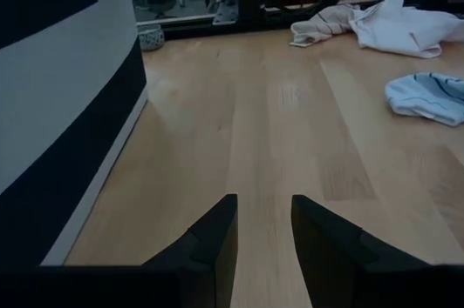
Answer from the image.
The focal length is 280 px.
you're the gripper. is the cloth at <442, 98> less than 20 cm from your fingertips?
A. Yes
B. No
B
